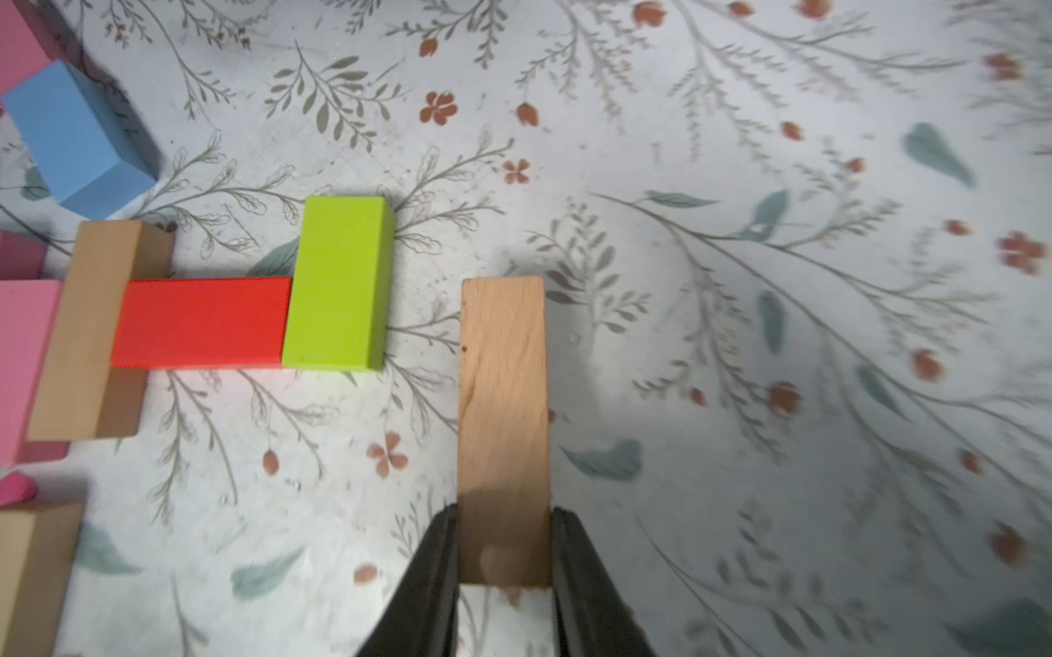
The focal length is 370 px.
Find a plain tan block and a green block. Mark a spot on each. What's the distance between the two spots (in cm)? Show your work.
Plain tan block: at (502, 445), depth ≈ 9.4 cm
Green block: at (341, 279), depth ≈ 13.2 cm
Difference in the image plane ≈ 7.3 cm
Depth difference = 13.2 − 9.4 = 3.8 cm
Straight-line distance = √(difference in the image plane² + depth difference²) = √(7.3² + 3.8²) = 8.2 cm
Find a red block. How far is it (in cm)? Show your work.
Location: (192, 324)
Edge pixels: (117, 325), (285, 322)
Size in the image = √((285 − 117)² + (325 − 322)²) = 168 px
Actual size ≈ 6.0 cm
Distance from the camera = focal length × actual size ÷ size in the image = 370 × 6.0 ÷ 168 = 13.2 cm
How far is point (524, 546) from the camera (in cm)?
8.8
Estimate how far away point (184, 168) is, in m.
0.159
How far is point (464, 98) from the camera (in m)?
0.163
